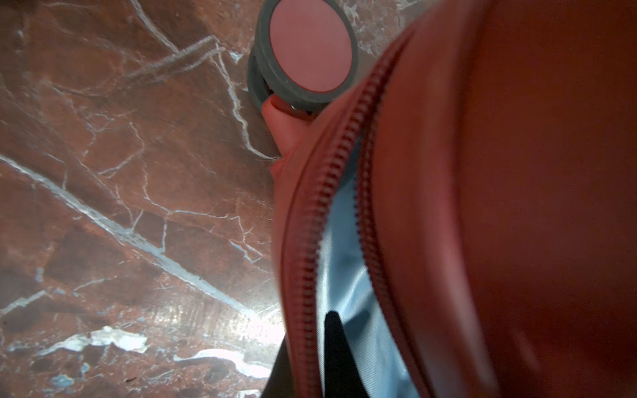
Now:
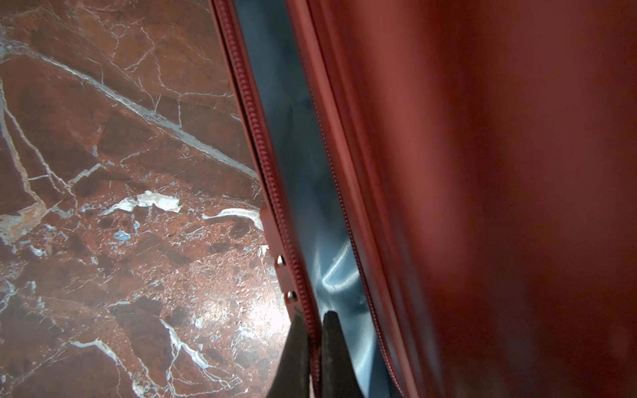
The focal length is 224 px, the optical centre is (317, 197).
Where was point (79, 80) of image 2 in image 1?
[29, 182]
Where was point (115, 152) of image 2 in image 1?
[69, 277]
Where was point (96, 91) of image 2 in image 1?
[52, 198]
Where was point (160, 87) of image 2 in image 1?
[143, 200]
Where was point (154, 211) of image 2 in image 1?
[112, 351]
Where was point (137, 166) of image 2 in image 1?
[98, 296]
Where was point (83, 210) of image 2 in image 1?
[11, 349]
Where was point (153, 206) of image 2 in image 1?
[112, 345]
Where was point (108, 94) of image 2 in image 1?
[70, 203]
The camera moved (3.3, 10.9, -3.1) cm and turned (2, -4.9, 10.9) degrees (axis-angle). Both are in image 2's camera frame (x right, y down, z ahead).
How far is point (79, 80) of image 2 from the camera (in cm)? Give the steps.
Match in image 1: (29, 182)
Lens distortion: small, but non-square pixels can throw off triangulation
Estimated depth: about 16.9 cm
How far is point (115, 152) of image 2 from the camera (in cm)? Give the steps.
Match in image 1: (69, 277)
Lens distortion: small
Without the rotation = (69, 277) rotated by (-2, 4.9, -10.9) degrees = (123, 320)
Parallax in y = 320 - 152 = 168 px
Pixels from centre = 320 - 197 = 123 px
Depth = (focal length * move down - pixels from centre * move ahead) / parallax = (224 * 10.9 - 123 * (-3.1)) / 168 = (2441.6 - (-381.3)) / 168 = 2822.9 / 168 = 16.8 cm
